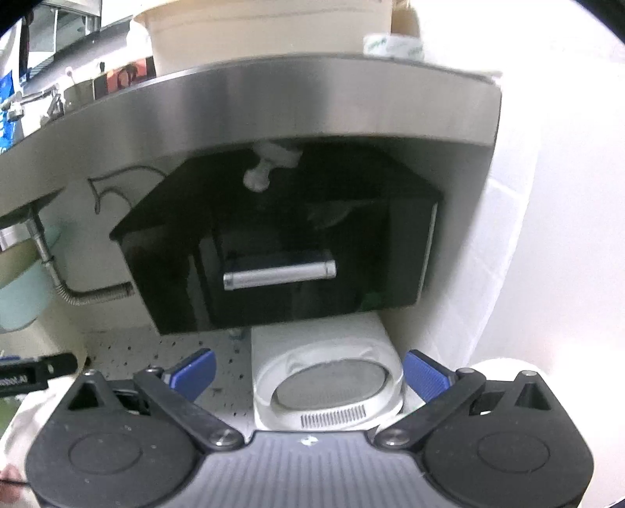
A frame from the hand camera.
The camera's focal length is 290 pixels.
### Could you estimate how far the cream tub seen at (269, 36) is from the camera?
327 mm

### From this vantage point, how far off is the handle seen at (279, 273)?
384 mm

### Between the tape roll seen at (392, 44) and the appliance seen at (328, 376), what's the distance?
578 mm

